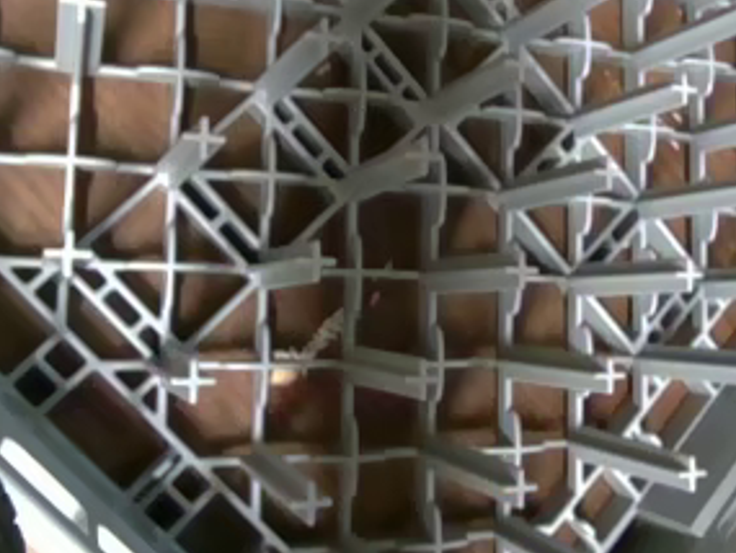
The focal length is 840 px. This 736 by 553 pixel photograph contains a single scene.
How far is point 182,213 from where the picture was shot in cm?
33.9

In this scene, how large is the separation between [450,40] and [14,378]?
23.1cm

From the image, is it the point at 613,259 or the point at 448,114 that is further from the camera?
the point at 613,259

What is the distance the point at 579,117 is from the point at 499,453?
161 mm

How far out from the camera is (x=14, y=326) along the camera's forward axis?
319mm

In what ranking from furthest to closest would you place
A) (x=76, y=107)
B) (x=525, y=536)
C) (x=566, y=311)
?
1. (x=566, y=311)
2. (x=525, y=536)
3. (x=76, y=107)

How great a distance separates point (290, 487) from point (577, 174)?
18.0 cm

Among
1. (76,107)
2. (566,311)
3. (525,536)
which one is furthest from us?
(566,311)

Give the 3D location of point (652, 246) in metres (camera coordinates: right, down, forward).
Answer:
(0.143, -0.015, 0.415)

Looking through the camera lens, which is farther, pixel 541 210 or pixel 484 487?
pixel 541 210

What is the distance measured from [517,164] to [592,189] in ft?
0.135

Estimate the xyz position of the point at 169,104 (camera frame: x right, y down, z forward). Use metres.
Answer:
(-0.081, -0.070, 0.343)

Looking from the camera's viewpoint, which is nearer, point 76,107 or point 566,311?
point 76,107

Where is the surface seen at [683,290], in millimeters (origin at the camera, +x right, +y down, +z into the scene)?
(154, 7, 402)

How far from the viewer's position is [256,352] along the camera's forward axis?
13.89 inches

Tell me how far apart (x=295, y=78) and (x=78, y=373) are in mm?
141

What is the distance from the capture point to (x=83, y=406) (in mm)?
328

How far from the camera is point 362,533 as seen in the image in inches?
14.33

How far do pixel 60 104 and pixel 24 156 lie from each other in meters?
0.025

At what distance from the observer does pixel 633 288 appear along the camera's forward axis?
39.4cm

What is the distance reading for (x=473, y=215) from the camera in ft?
1.277

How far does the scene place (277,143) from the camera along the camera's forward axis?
1.161ft

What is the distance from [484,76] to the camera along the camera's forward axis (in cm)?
36.0
